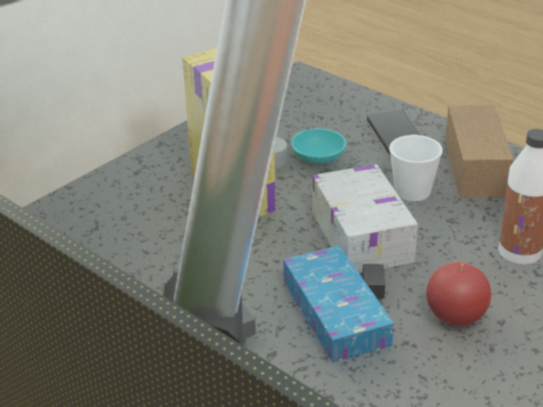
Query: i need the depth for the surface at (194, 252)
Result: ~1.02 m
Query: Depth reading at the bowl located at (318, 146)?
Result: ~1.64 m
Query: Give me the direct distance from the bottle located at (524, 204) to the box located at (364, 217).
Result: ~0.22 m
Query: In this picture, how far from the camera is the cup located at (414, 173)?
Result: ~1.47 m
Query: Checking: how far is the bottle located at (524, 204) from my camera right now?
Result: ~1.32 m
